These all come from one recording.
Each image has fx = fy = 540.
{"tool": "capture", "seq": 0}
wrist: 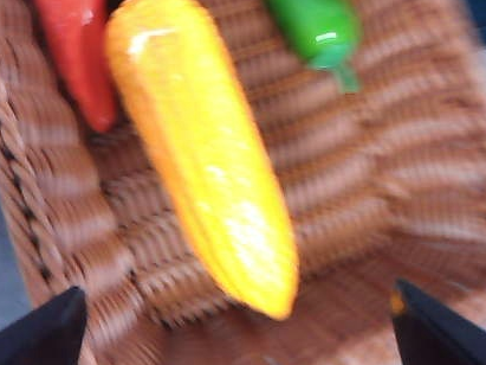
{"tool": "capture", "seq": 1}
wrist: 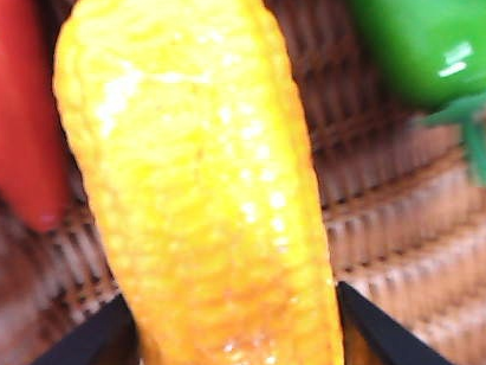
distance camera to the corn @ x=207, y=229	9 cm
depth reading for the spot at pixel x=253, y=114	9 cm
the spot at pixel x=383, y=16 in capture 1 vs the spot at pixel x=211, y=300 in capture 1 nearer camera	the spot at pixel x=211, y=300 in capture 1
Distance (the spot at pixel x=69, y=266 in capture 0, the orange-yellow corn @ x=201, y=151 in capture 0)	6 cm
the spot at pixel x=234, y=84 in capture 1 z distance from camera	9 cm
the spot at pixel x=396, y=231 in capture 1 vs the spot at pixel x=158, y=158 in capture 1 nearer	the spot at pixel x=158, y=158 in capture 1
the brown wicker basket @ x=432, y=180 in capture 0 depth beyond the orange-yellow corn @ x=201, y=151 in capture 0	4 cm
